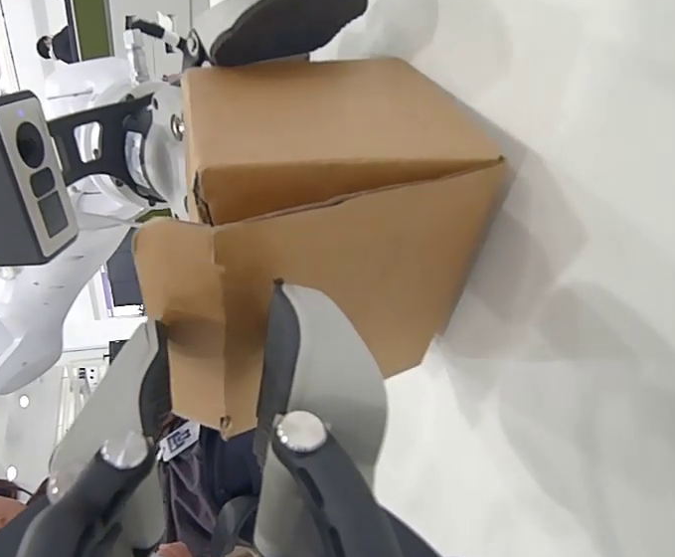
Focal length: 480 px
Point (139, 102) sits 0.254 metres from the camera.
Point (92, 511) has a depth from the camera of 0.065 metres.
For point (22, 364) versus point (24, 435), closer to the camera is point (22, 364).
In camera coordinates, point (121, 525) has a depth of 0.070 metres.
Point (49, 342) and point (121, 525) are 0.459 metres apart.
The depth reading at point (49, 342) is 0.444 metres.
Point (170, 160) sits 0.253 metres from the camera.
